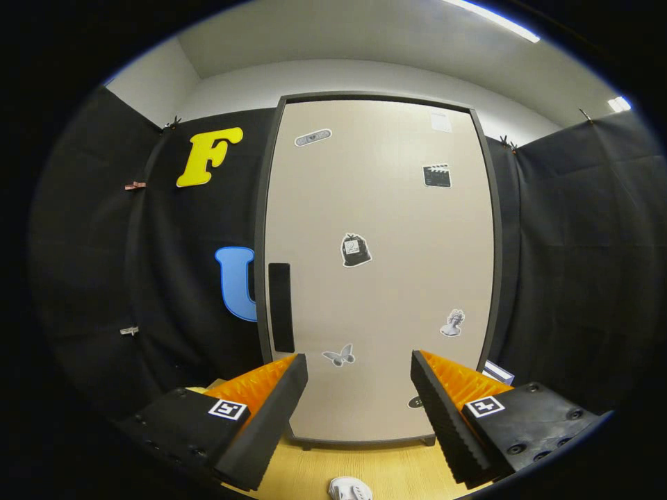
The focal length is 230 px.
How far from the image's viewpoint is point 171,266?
2.438 feet

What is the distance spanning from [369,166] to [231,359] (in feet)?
2.932

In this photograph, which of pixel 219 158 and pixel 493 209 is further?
pixel 219 158

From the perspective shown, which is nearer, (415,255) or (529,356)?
(415,255)

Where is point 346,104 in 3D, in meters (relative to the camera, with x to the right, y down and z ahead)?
(0.013, -0.300, 0.329)

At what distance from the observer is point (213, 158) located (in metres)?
0.775

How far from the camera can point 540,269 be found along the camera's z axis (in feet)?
2.090

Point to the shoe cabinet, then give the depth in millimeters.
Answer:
(377, 271), 310 millimeters

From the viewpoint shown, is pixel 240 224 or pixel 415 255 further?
pixel 240 224

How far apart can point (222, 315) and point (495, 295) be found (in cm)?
83.9

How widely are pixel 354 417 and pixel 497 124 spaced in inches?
65.08

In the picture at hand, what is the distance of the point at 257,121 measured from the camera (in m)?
0.789

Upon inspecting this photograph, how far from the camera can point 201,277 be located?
753 mm

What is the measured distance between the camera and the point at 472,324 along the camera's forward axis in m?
0.290

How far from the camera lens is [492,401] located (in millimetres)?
53

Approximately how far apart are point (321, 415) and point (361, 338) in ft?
0.704

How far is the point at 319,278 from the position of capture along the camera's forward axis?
12.52 inches

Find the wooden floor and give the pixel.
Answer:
[389,468]

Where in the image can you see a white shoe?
(350,489)

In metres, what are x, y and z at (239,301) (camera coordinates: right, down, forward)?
(-0.326, 0.195, 0.717)
